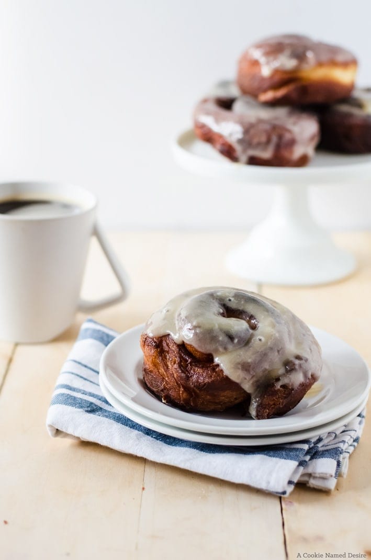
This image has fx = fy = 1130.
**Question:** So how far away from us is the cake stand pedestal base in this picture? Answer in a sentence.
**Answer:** The cake stand pedestal base lies at roughly 37.2 inches from the camera.

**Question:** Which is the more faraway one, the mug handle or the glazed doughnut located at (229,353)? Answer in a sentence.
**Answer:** Of the mug handle and the glazed doughnut located at (229,353), the more distant from the viewpoint is the mug handle.

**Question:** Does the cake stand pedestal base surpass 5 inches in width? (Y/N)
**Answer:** N

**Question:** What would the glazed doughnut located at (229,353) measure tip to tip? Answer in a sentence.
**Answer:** The object referred to as the glazed doughnut located at (229,353) is roughly 3.8 inches long.

